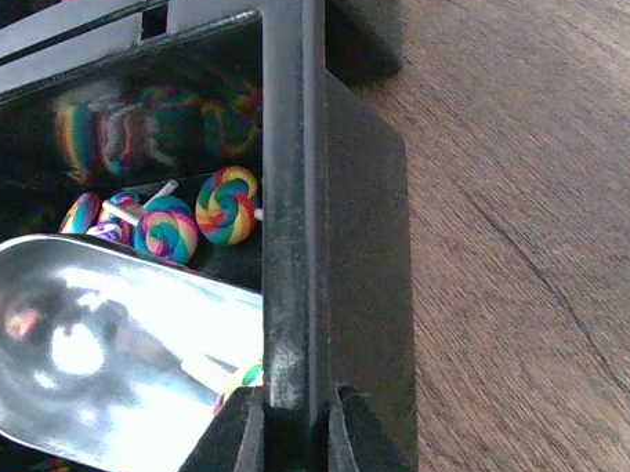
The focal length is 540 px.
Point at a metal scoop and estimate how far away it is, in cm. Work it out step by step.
Location: (96, 352)
Edges: (14, 439), (81, 238)
Apparent size = sqrt((81 - 14)^2 + (439 - 238)^2) = 212 px
True size ≈ 5.6 cm
Depth = focal length * true size / apparent size = 540 * 5.6 / 212 = 14.3 cm
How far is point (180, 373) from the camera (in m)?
0.140
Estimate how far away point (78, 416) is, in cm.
14.4
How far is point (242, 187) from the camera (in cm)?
17.7
